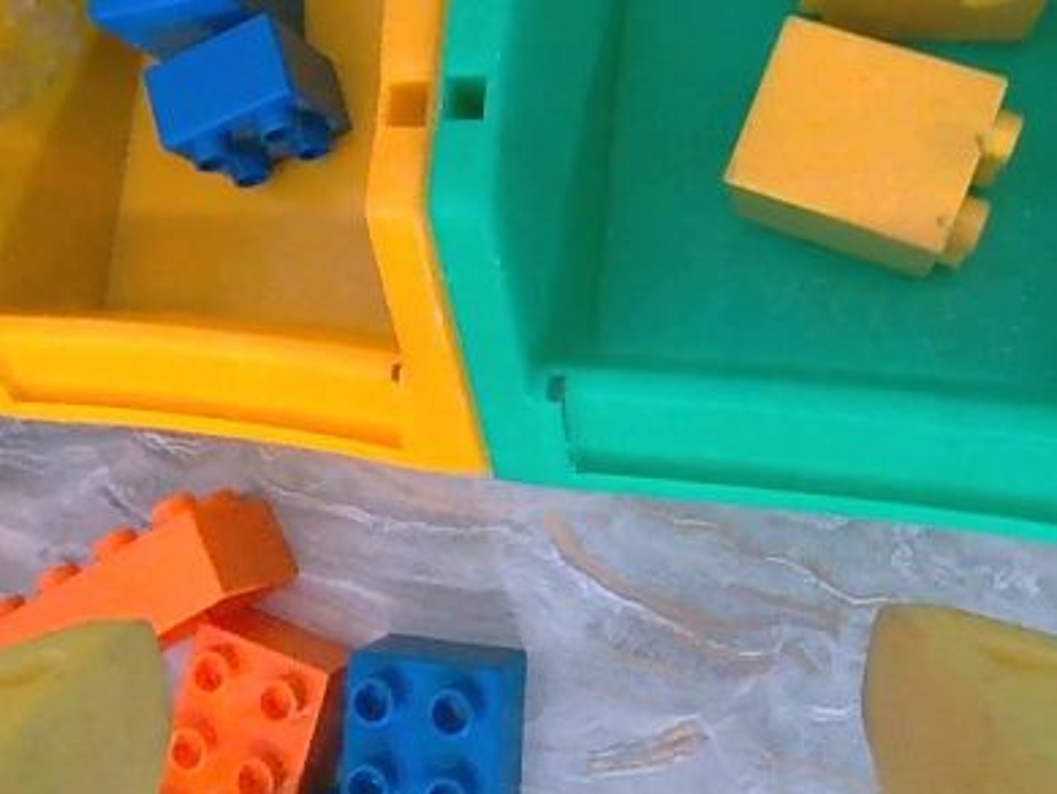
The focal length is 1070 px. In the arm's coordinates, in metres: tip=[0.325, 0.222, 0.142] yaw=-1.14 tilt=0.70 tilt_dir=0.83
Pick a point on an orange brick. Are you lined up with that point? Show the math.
Orange brick: at (262, 697)
Spot straight below the gripper: (714, 555)
Offset right in the picture ≈ -0.088 m
Offset up in the picture ≈ -0.026 m
Picture right, in the arm's axes = (cos(yaw), sin(yaw)) = (cos(-1.14), sin(-1.14)) = (0.418, -0.909)
Picture up, in the arm's axes = (-sin(yaw), cos(yaw)) = (0.909, 0.418)
Move = offset right × picture right + offset up × picture up = -0.088 × (0.418, -0.909) + (-0.026) × (0.909, 0.418) = (-0.060, 0.069) m
Target = tip + move = (0.325, 0.222) + (-0.060, 0.069) = (0.265, 0.291) m
Length of the move = √((-0.060)² + 0.069²) = 0.091 m
Lined up (within 0.02 m)? 0.091 ≥ 0.02, so no
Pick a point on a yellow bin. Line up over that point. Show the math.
Yellow bin: at (74, 275)
Spot straight below the gripper: (714, 555)
Offset right in the picture ≈ -0.140 m
Offset up in the picture ≈ 0.063 m
Picture right, in the arm's axes = (cos(yaw), sin(yaw)) = (cos(-1.14), sin(-1.14)) = (0.418, -0.909)
Picture up, in the arm's axes = (-sin(yaw), cos(yaw)) = (0.909, 0.418)
Move = offset right × picture right + offset up × picture up = -0.140 × (0.418, -0.909) + 0.063 × (0.909, 0.418) = (-0.001, 0.154) m
Target = tip + move = (0.325, 0.222) + (-0.001, 0.154) = (0.324, 0.376) m
Length of the move = √((-0.001)² + 0.154²) = 0.154 m
Lined up before the move (within 0.02 m)? 0.154 ≥ 0.02, so no
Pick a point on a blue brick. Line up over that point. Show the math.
Blue brick: at (430, 708)
Spot straight below the gripper: (714, 555)
Offset right in the picture ≈ -0.052 m
Offset up in the picture ≈ -0.026 m
Picture right, in the arm's axes = (cos(yaw), sin(yaw)) = (cos(-1.14), sin(-1.14)) = (0.418, -0.909)
Picture up, in the arm's axes = (-sin(yaw), cos(yaw)) = (0.909, 0.418)
Move = offset right × picture right + offset up × picture up = -0.052 × (0.418, -0.909) + (-0.026) × (0.909, 0.418) = (-0.045, 0.036) m
Target = tip + move = (0.325, 0.222) + (-0.045, 0.036) = (0.280, 0.258) m
Length of the move = √((-0.045)² + 0.036²) = 0.058 m
Lined up before the move (within 0.02 m)? 0.058 ≥ 0.02, so no
